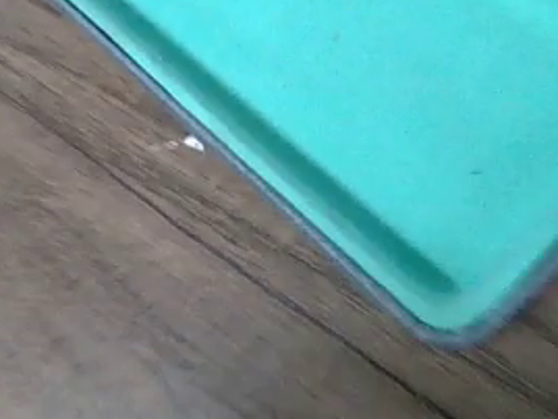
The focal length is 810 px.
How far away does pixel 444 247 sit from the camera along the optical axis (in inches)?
5.81

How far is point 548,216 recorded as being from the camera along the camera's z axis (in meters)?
0.136

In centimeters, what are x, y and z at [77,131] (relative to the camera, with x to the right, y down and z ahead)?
(-4.2, -1.6, 16.7)

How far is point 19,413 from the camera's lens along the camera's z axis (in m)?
0.152

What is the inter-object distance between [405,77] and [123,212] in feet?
0.196

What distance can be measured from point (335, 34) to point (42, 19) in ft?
0.215

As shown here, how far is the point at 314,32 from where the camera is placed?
16.4 centimetres

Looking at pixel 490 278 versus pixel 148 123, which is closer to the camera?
pixel 490 278

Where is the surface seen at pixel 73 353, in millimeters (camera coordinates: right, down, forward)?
(-40, 28, 153)

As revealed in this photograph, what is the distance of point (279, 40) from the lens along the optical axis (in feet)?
0.539

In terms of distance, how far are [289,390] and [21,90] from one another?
0.087 metres

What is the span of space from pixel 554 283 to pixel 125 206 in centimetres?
7.8

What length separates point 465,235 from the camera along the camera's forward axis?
14.8cm

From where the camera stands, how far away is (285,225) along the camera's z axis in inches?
6.05

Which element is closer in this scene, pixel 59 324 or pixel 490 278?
pixel 490 278

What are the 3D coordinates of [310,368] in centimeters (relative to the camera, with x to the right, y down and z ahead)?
(0.5, 2.8, 14.6)

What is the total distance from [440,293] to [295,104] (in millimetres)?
46

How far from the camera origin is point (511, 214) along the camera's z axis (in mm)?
147

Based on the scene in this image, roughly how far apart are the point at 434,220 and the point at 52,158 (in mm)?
77

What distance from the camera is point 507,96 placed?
0.504 feet
